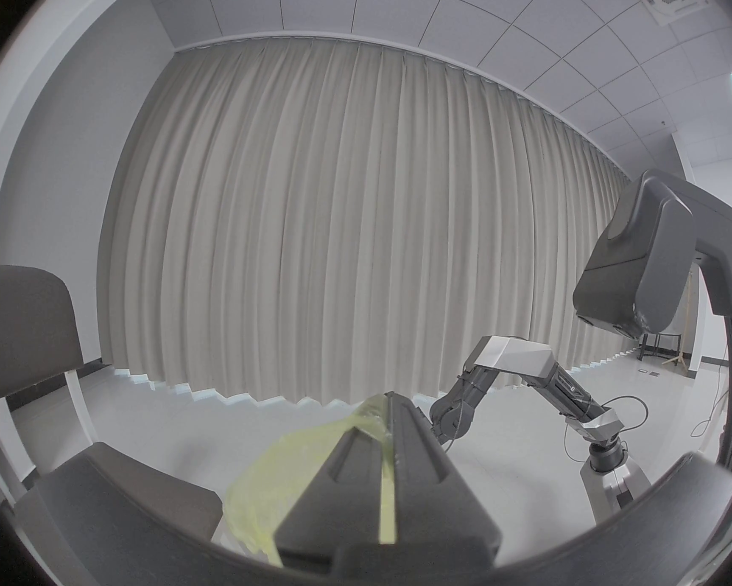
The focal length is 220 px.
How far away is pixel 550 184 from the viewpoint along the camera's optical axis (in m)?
1.443

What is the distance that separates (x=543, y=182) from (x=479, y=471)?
85.54 inches

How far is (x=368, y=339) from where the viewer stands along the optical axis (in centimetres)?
131.6

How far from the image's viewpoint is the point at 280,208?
4.060 feet

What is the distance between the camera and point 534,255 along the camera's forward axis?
1.413m

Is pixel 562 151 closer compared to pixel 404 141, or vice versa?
pixel 404 141

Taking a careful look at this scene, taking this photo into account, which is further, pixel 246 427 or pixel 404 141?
pixel 404 141

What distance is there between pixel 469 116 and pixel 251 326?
86.74 inches

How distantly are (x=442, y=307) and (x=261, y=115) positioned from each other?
1794 mm

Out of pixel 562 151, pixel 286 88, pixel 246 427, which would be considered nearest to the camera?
pixel 246 427

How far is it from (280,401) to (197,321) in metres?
0.727

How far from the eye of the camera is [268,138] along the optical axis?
117.3 centimetres

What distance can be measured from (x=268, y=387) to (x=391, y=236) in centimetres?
120.2

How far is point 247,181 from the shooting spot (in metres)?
1.182

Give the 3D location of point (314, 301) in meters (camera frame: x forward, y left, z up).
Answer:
(1.257, 0.298, -0.050)

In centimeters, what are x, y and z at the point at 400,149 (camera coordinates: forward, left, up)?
(126.0, -22.1, 94.2)

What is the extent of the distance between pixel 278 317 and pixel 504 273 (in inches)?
61.03

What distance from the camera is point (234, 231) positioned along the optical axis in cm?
118.4

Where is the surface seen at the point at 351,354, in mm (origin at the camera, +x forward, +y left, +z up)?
(1281, 86, -362)

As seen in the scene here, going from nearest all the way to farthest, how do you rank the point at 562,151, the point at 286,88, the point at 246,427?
the point at 246,427, the point at 286,88, the point at 562,151

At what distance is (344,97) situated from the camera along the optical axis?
3.986 feet

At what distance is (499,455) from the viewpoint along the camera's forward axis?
0.814m

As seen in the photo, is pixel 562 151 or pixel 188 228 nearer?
pixel 188 228
